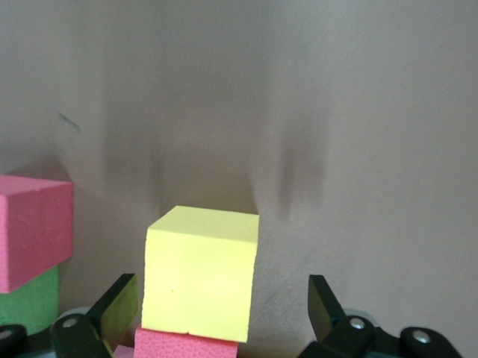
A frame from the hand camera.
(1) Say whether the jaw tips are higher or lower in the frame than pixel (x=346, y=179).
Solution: lower
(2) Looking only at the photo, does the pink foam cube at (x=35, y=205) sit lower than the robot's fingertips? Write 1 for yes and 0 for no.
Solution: 0
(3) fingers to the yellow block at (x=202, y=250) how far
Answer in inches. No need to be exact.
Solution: 1
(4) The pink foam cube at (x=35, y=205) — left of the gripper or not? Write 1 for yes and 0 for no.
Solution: 1
